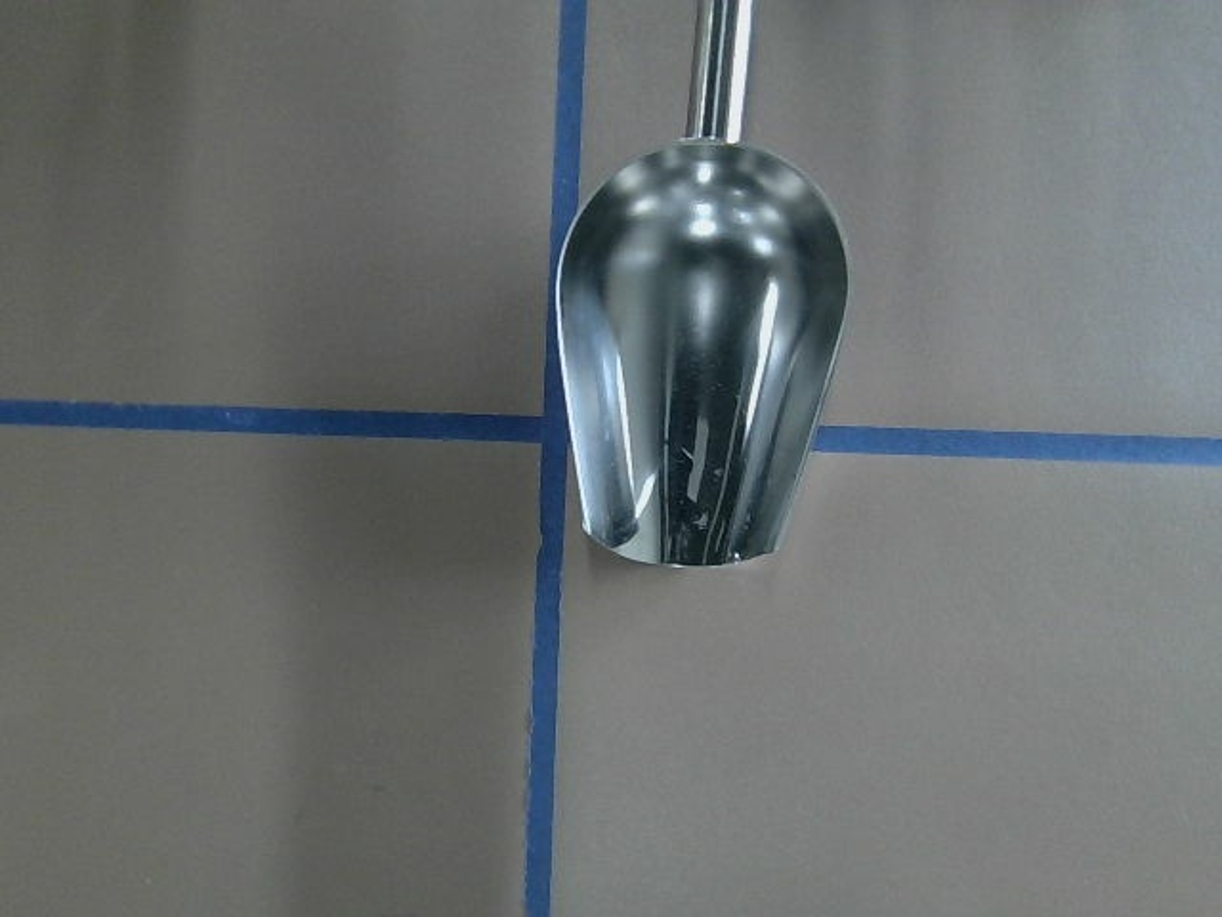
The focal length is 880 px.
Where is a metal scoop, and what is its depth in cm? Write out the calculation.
Pixel: (703, 365)
Edges: (556, 283), (846, 283)
Span in the image = 846 - 556 = 290 px
Actual span: about 9.7 cm
Depth = focal length * actual span / span in the image = 880 * 9.7 / 290 = 29.4 cm
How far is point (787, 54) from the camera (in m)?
0.334
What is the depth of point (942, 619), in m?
0.330
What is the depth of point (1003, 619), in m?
0.329
